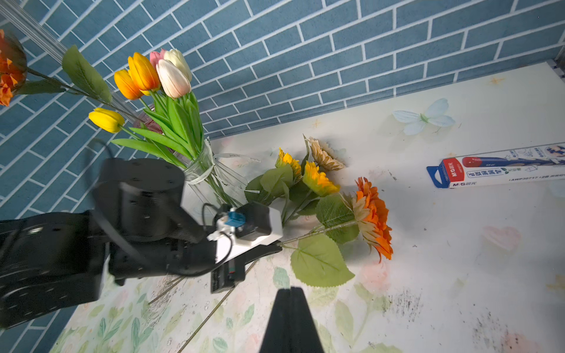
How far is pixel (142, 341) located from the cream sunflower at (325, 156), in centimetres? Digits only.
53.0
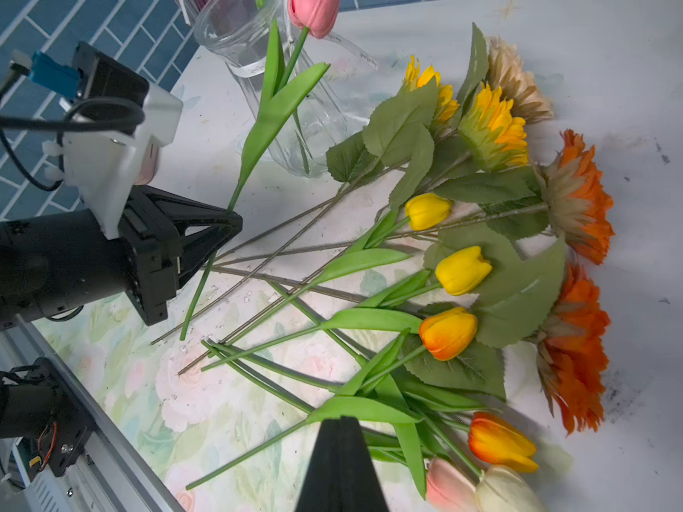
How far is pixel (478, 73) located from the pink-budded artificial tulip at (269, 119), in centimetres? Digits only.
22.3
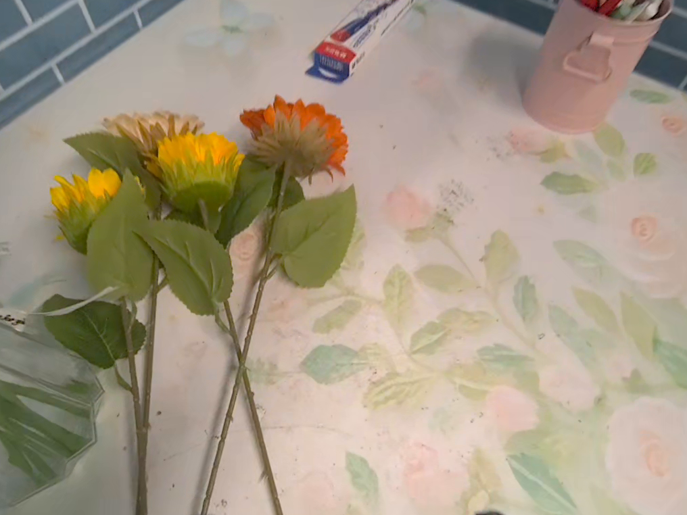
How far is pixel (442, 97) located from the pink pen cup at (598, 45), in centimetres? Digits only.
15.5
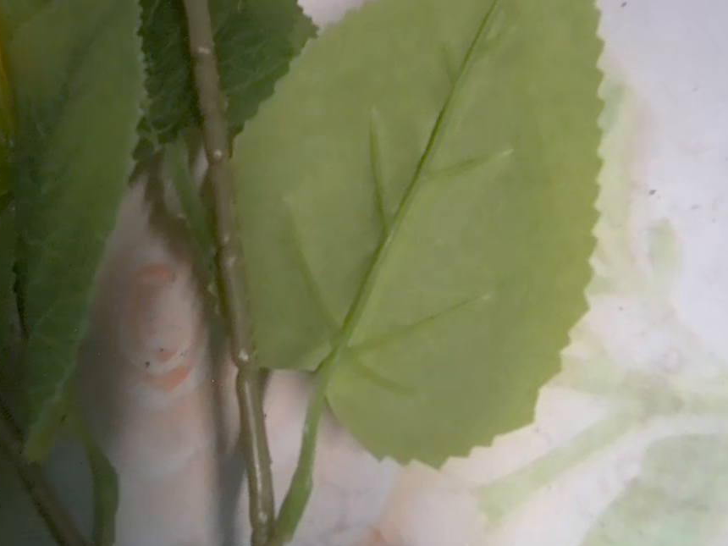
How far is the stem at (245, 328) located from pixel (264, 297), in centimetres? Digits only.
0.6
